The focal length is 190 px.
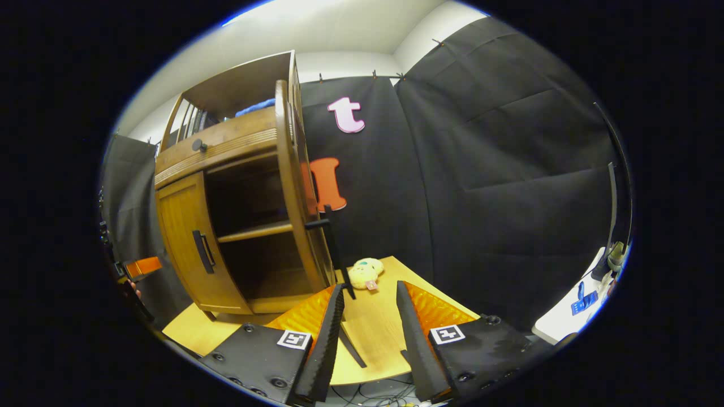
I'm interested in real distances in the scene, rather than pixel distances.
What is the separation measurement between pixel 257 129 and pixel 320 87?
2.999ft

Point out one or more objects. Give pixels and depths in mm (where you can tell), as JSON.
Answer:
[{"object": "white table", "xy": [571, 316]}, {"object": "yellow plush toy", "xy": [365, 272], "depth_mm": 704}, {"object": "wooden table", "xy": [373, 333], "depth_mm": 397}]

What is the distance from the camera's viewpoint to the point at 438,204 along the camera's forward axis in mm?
968

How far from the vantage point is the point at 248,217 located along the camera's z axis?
2.298ft

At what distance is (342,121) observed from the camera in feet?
3.250

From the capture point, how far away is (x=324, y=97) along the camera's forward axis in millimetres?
968

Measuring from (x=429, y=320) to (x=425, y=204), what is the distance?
103.4cm

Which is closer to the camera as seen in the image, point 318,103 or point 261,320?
point 261,320

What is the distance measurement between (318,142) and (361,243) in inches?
28.24

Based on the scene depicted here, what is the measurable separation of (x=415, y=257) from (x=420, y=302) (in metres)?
1.024

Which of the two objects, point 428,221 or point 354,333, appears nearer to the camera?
point 354,333

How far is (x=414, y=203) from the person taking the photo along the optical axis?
3.437 feet

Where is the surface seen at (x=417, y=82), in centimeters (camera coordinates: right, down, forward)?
(35.8, -94.7, 87.9)

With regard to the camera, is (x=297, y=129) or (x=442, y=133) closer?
(x=297, y=129)

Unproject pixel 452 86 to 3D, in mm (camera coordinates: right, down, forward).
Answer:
(475, -730, 658)

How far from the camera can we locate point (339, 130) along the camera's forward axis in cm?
98.9

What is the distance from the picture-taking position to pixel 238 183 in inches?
26.35

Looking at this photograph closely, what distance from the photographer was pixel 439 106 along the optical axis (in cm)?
80.0
